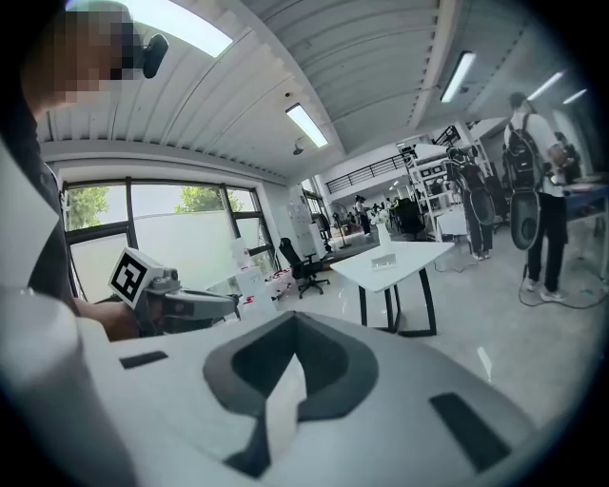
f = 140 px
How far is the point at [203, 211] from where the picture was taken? about 7.4 feet
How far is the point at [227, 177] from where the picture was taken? about 7.9 feet
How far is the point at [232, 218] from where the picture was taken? about 8.6 feet
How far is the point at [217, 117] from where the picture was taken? about 4.5 feet
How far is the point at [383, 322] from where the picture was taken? about 4.0 feet
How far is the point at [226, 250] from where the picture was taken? about 8.2 feet
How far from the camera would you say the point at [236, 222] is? about 9.3 feet
